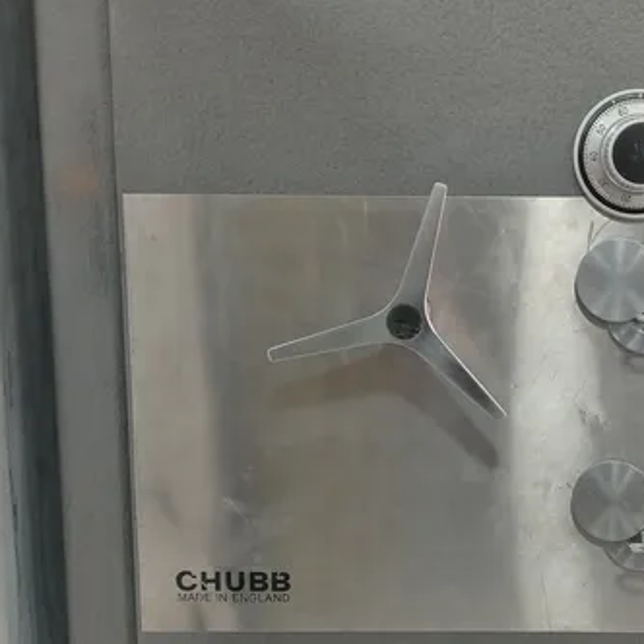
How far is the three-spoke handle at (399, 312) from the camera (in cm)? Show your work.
Edges: (269, 360), (446, 187)
Actual size ≈ 16.3 cm
Apparent size = √((446 − 269)² + (360 − 187)²) = 248 px
Focal length ≈ 1150 px
Depth = focal length × actual size / apparent size = 1150 × 16.3 / 248 = 75.6 cm
